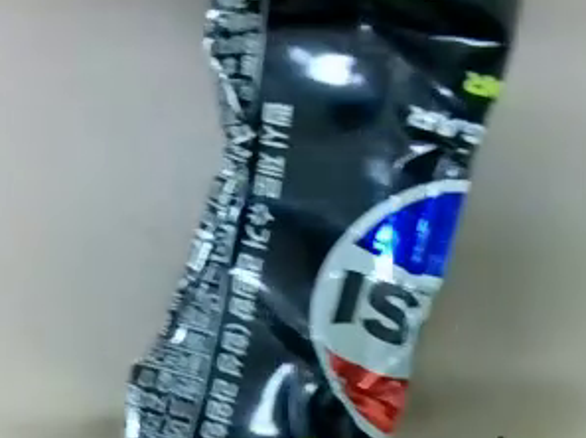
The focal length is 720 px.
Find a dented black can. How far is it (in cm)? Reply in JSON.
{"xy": [360, 16], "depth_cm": 9.5}
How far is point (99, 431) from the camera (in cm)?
16.3
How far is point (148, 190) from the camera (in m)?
0.145
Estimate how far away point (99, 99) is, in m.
0.140
